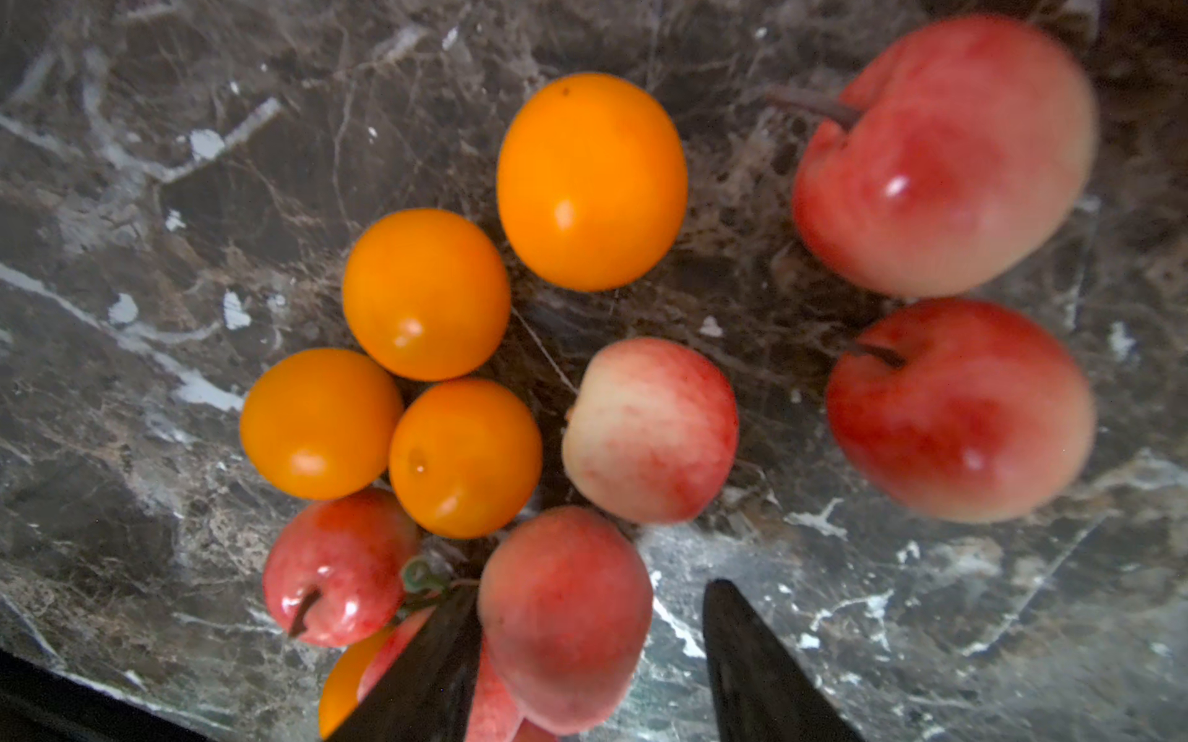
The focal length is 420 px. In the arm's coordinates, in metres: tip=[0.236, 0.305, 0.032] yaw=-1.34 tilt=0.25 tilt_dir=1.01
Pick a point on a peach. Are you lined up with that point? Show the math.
Peach: pixel (649, 444)
Where the gripper would land: (594, 606)
Error right in the image ≈ 0.011 m
Error up in the image ≈ 0.045 m
Image right, in the arm's axes = (cos(yaw), sin(yaw)) = (cos(-1.34), sin(-1.34)) = (0.229, -0.973)
Image up, in the arm's axes = (-sin(yaw), cos(yaw)) = (0.973, 0.229)
Move = error right · image right + error up · image up = 0.011 · (0.229, -0.973) + 0.045 · (0.973, 0.229) = (0.046, 0.000) m
Target = tip + move = (0.236, 0.305) + (0.046, 0.000) = (0.282, 0.305) m
Length of the move = √(0.046² + 0.000²) = 0.046 m
Lined up (within 0.02 m)? 0.046 ≥ 0.02, so no
